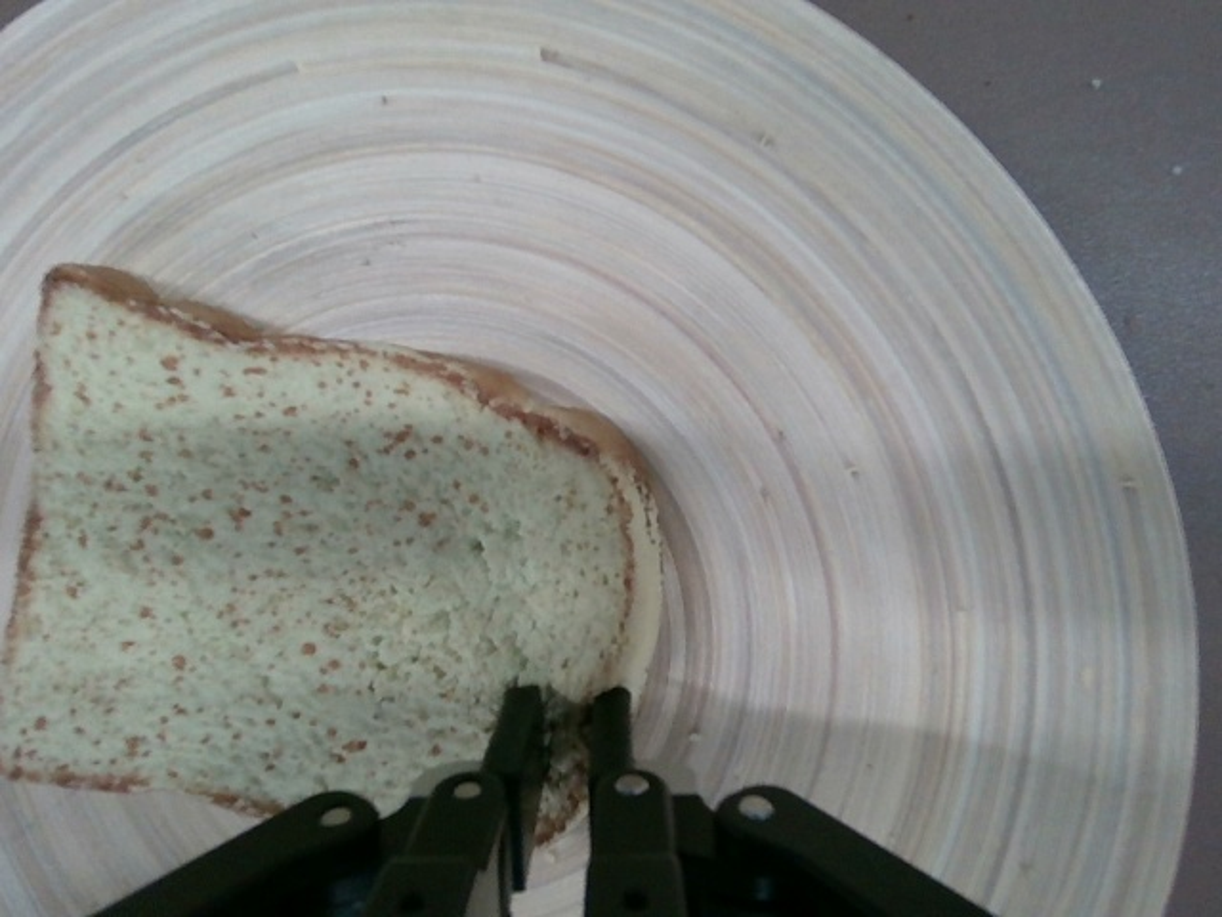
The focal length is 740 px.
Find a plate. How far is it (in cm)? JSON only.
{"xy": [701, 218], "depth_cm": 14.6}
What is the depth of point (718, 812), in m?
0.11
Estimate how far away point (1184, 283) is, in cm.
15.9
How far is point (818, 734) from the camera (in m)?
0.15
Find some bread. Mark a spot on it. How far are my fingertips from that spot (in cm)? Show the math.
Where the fingertips would meet: pixel (567, 730), depth ~ 16.4 cm
Bread: pixel (302, 549), depth ~ 15.3 cm
Ahead = object depth - fingertip depth = 15.3 - 16.4 = -1.1 cm
Right of the fingertips ~ -5.4 cm
Down from the fingertips ~ -4.2 cm
Straight-line distance = sqrt(ahead**2 + right**2 + down**2) = sqrt((-1.1)**2 + (-5.4)**2 + (-4.2)**2) = 6.9 cm
